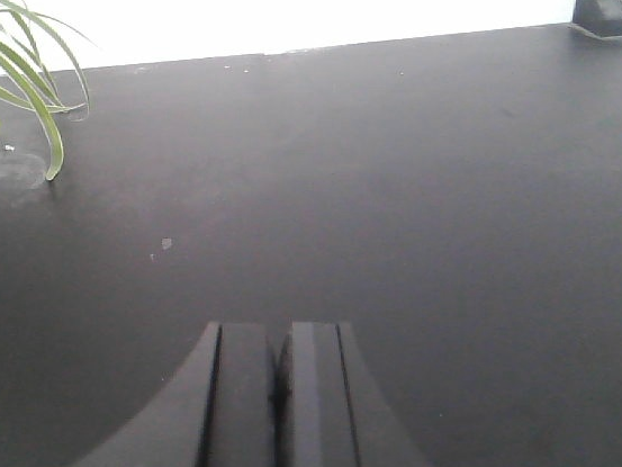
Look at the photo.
need distance pixel x=223, y=340 to the potted plant located at x=15, y=54
Give it in inches. Answer: roughly 21.6 in
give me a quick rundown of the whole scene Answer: The view looks across a mostly bare dark surface with a few small pale specks on it. Narrow green leaves droop in at the top left, and a dark object is partly visible at the top right. Grey gripper fingers come up from the bottom edge, and the background along the top is bright white.
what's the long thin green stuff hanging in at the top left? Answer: plant leaves
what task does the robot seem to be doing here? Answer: No clear task is visible; the gripper isn't holding anything obvious.
Figure out the depth difference between the potted plant located at x=15, y=54 and the closer pixel x=53, y=464
Give it in inches. Answer: roughly 11.2 in
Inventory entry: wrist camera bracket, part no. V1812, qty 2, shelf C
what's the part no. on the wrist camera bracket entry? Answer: V1812
